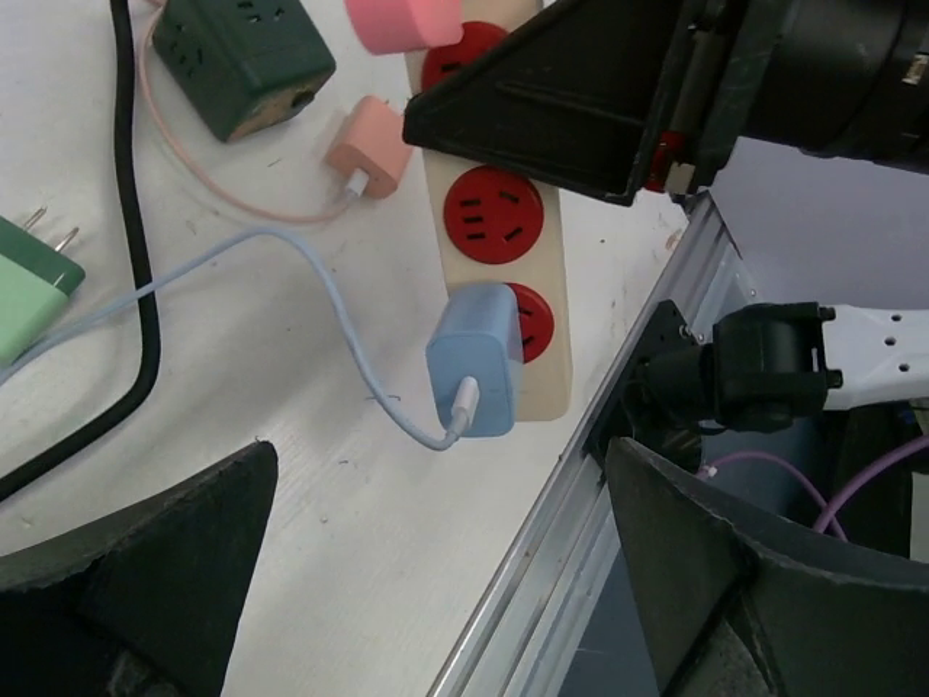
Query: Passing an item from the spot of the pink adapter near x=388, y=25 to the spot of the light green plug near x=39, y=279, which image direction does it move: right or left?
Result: left
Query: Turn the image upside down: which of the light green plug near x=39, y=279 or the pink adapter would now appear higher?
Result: the light green plug
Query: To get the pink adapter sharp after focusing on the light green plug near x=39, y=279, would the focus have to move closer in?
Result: yes
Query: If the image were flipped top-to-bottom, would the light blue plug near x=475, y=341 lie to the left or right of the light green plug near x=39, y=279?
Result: right
